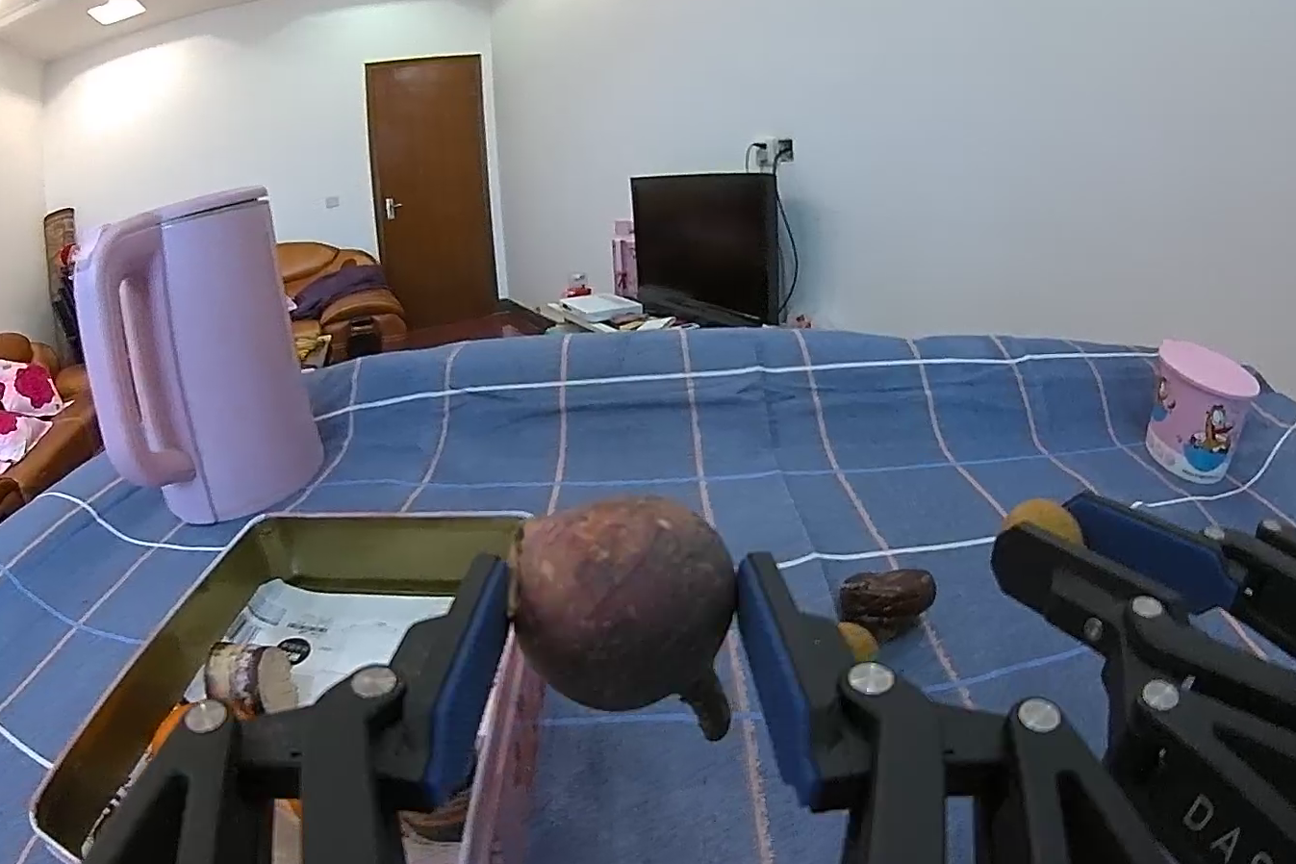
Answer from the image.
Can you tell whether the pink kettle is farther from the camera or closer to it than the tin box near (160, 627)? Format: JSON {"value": "farther"}
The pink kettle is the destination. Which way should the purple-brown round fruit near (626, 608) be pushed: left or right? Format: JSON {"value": "left"}
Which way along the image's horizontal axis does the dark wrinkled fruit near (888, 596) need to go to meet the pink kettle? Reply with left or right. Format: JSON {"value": "left"}
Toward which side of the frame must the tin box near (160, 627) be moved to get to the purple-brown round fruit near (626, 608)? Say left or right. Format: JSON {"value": "right"}
